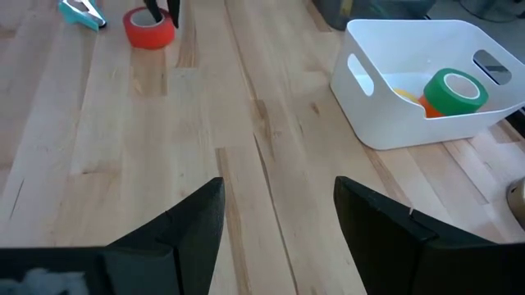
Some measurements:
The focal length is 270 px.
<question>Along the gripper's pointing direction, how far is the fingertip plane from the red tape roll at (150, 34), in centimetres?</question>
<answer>The fingertips would draw even with the red tape roll at (150, 34) after a forward move of 27.1 cm.</answer>
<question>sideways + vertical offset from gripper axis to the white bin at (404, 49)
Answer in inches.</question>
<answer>The alignment correction needed for the white bin at (404, 49) in the tool frame is 7.2 in to the right and 2.1 in up.</answer>
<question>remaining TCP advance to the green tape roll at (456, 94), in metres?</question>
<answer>The fingertips would draw even with the green tape roll at (456, 94) after a forward move of 0.207 m.</answer>
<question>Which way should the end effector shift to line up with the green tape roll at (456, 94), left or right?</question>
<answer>The green tape roll at (456, 94) lies to the gripper's right.</answer>
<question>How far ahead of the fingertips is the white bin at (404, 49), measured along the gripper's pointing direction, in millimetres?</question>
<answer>The gripper's remaining advance to be level with the white bin at (404, 49) is 287 mm.</answer>
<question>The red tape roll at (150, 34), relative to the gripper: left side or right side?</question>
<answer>In this image, the red tape roll at (150, 34) sits on the gripper's left.</answer>
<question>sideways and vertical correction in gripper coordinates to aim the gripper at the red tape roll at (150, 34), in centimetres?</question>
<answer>To center the red tape roll at (150, 34) on the tool axis, the gripper moves 15.1 cm to the left and 7.3 cm up.</answer>
